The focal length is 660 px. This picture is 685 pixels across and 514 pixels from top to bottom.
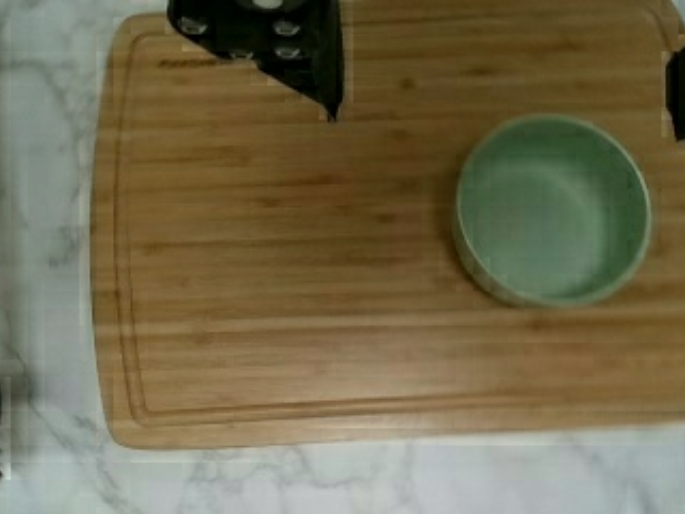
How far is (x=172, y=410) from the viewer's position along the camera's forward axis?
0.408m

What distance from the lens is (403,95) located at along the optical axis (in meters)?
0.451

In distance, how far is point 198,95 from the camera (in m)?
0.449

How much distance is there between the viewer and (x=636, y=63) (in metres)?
0.456

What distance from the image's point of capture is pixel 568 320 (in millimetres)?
423

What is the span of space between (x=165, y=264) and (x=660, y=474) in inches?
13.42

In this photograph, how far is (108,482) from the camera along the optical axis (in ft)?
1.361

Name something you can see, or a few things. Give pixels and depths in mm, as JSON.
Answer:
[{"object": "board", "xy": [412, 225], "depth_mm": 433}]

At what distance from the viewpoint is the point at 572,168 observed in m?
0.427

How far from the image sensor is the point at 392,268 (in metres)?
0.427

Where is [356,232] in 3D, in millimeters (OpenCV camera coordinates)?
(9, -16, 431)

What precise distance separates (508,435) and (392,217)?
0.158 m

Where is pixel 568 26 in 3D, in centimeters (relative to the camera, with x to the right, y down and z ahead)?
(16.0, -16.3, 46.1)

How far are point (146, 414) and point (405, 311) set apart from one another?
0.559ft

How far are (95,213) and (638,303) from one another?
35.7 cm
